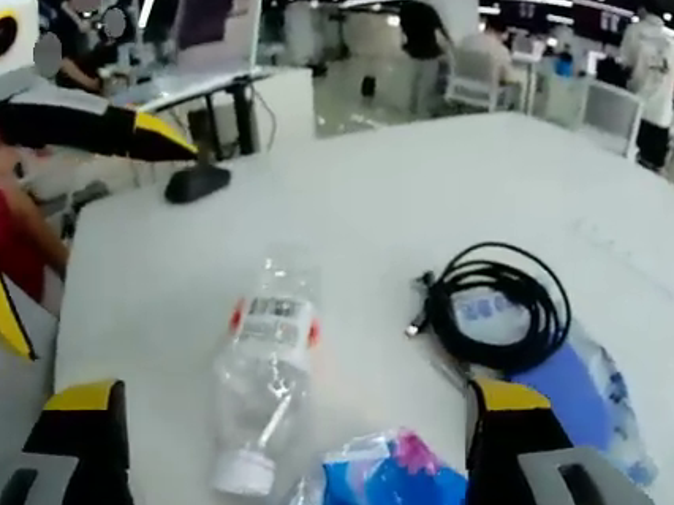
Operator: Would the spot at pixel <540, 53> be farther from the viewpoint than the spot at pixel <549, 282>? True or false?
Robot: true
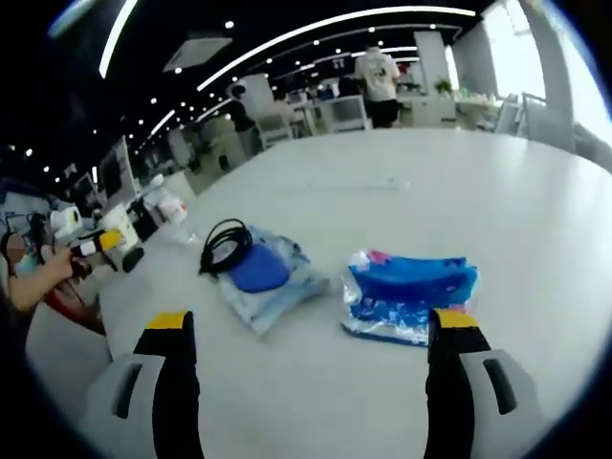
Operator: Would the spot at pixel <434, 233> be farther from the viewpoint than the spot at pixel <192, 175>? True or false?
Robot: false
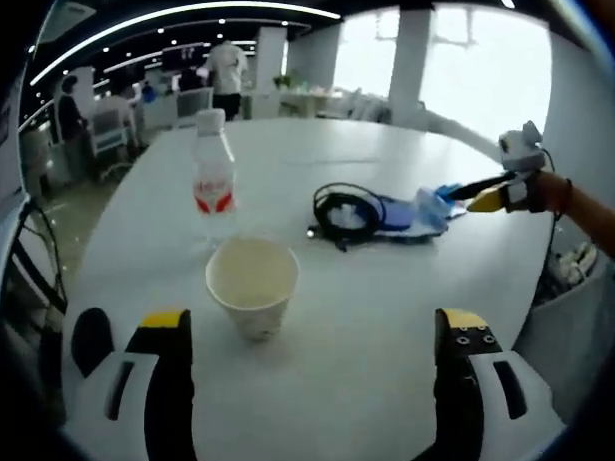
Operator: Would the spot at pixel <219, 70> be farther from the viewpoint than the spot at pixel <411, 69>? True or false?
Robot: false
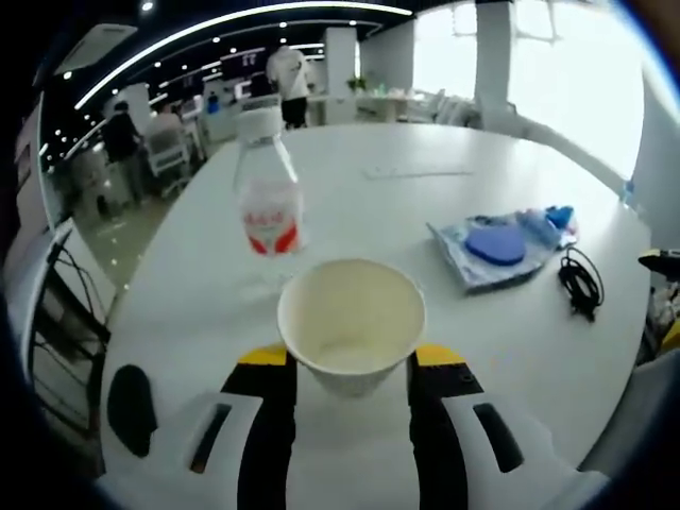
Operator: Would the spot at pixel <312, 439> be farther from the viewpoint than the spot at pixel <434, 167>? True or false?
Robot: false
